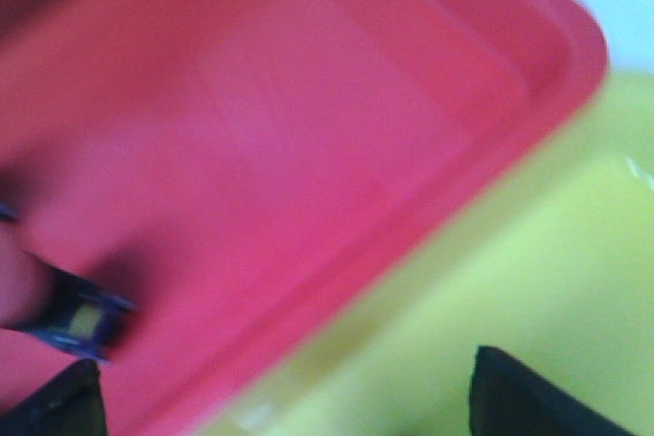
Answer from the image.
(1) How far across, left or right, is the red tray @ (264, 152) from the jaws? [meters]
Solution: Roughly 0.013 m left.
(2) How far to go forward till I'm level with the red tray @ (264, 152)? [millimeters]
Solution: I'd say 174 mm.
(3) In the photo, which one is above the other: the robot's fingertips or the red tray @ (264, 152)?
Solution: In the photo, the red tray @ (264, 152) is above the robot's fingertips.
